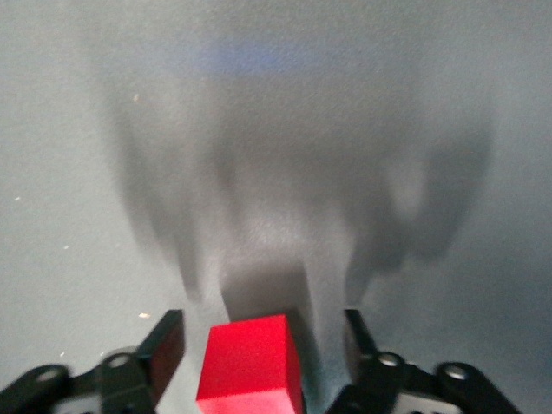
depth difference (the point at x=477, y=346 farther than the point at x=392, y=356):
5.8 centimeters
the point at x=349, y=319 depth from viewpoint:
14.1 centimeters
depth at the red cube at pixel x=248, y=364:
13.2 centimeters
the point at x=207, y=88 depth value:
12.4 centimeters
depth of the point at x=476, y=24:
11.5 centimeters
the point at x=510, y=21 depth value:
11.4 centimeters
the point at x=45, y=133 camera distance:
13.2 centimeters
